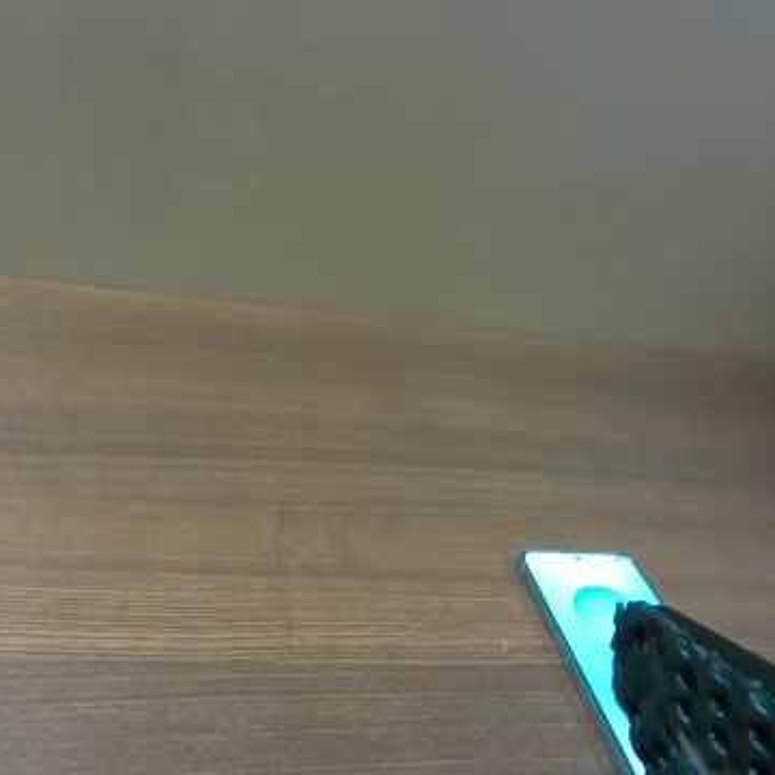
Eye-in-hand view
(1) Where does the phone at [582, 582] sit laterally compared with the fingertips?
1: right by 15.1 centimeters
2: left by 15.1 centimeters
Solution: 1: right by 15.1 centimeters
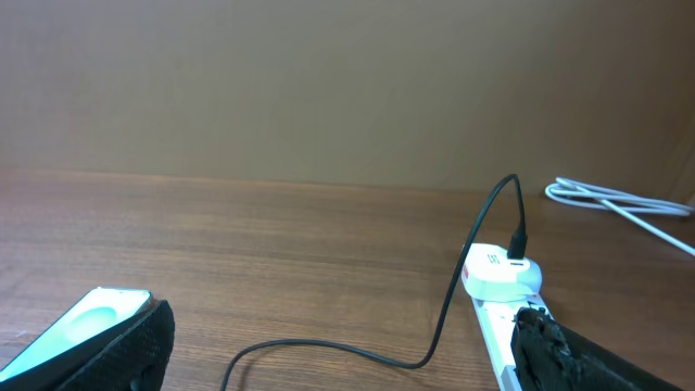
(2) Where does the phone at [110, 304] sit laterally compared with the fingertips?
1: right by 23.3 centimeters
2: left by 23.3 centimeters
Solution: 2: left by 23.3 centimeters
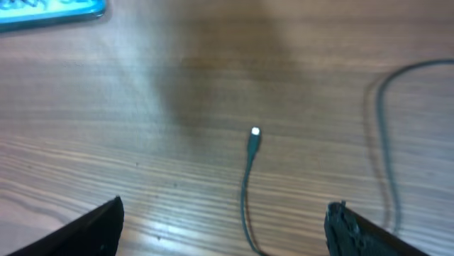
(3) Where does the phone at [24, 13] sit laterally compared with the fingertips?
1: right by 30.7 centimeters
2: left by 30.7 centimeters
Solution: 2: left by 30.7 centimeters
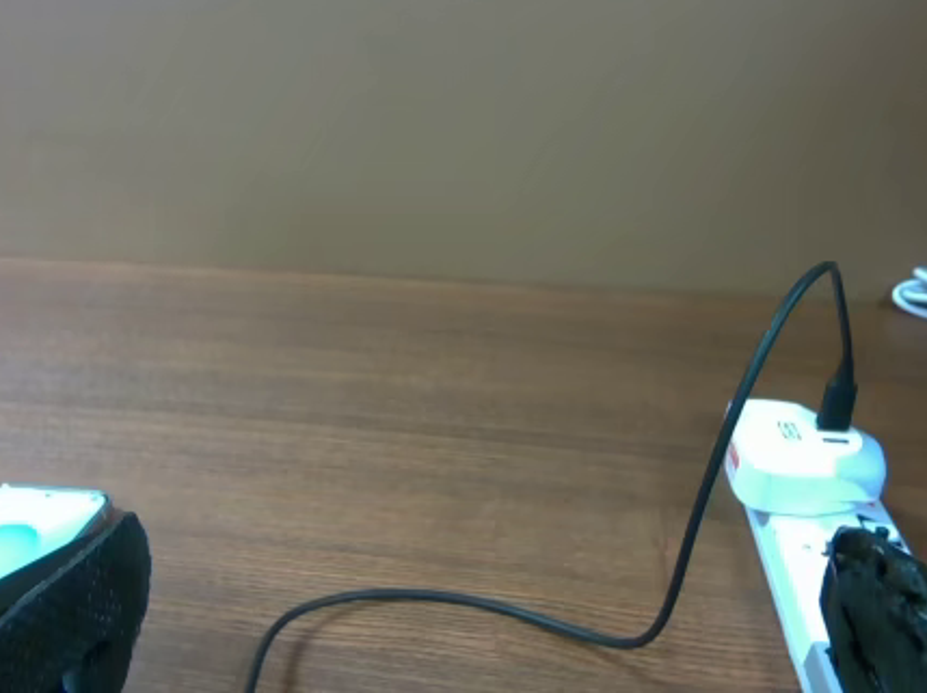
(4) Where does the phone at [27, 519] sit laterally compared with the fingertips?
1: left by 23.1 centimeters
2: right by 23.1 centimeters
Solution: 1: left by 23.1 centimeters
